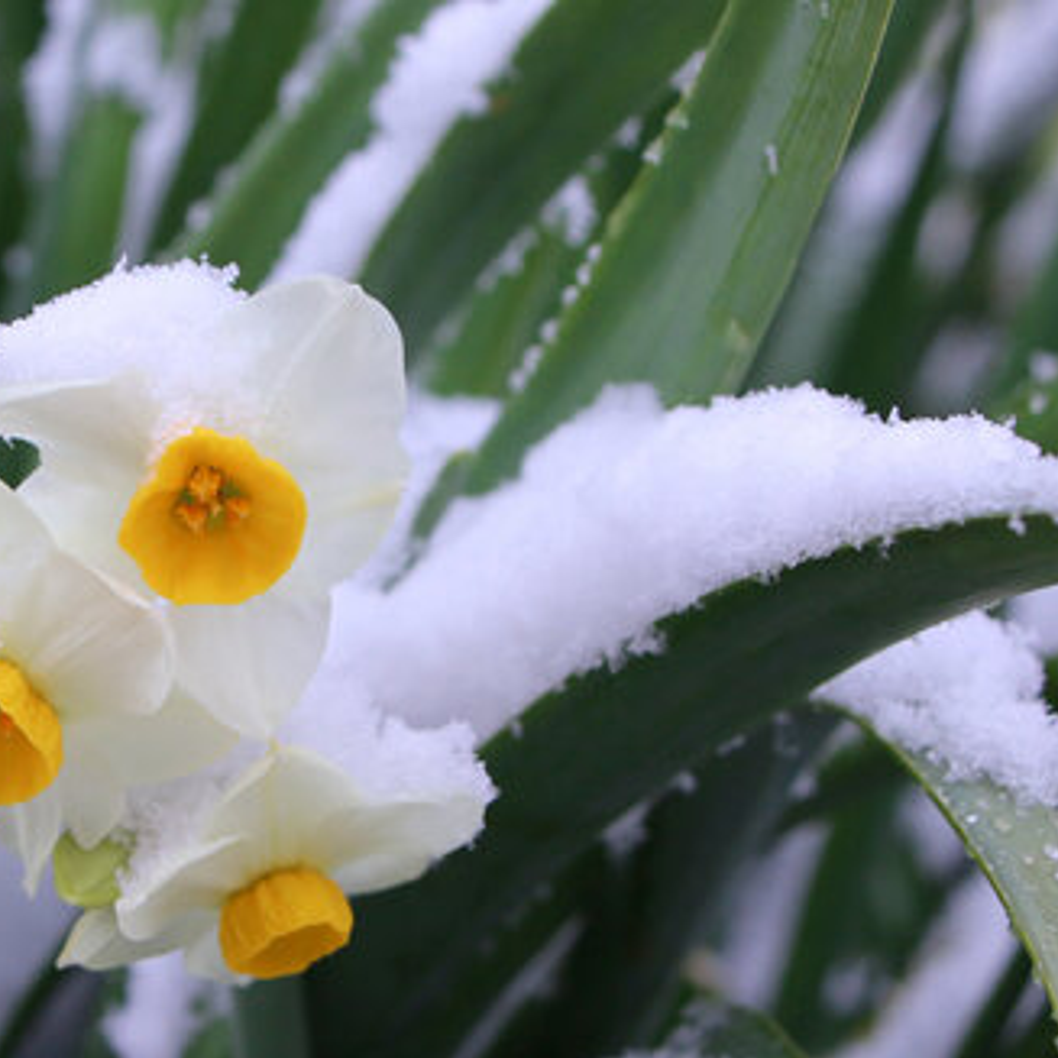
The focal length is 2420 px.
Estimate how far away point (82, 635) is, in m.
0.195
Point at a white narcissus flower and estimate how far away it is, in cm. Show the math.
Position in the image: (211, 457)
Edge pixels: (95, 283), (321, 655)
Size in pixels = sqrt((321 - 95)**2 + (655 - 283)**2) = 435 px
Real size ~ 3.5 cm
Distance = focal length * real size / size in pixels = 2420 * 3.5 / 435 = 19.5 cm
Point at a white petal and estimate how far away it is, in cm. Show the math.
Position in the image: (331, 412)
Edge pixels: (312, 279), (354, 567)
Size in pixels = sqrt((354 - 312)**2 + (567 - 279)**2) = 291 px
Real size ~ 2.4 cm
Distance = focal length * real size / size in pixels = 2420 * 2.4 / 291 = 20.0 cm
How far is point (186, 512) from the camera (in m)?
0.190
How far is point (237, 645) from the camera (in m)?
0.198
